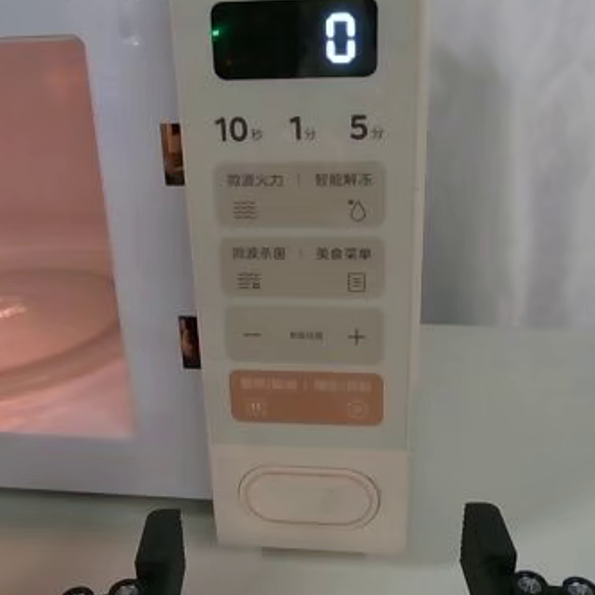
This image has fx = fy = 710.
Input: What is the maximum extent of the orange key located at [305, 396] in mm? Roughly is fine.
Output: 58 mm
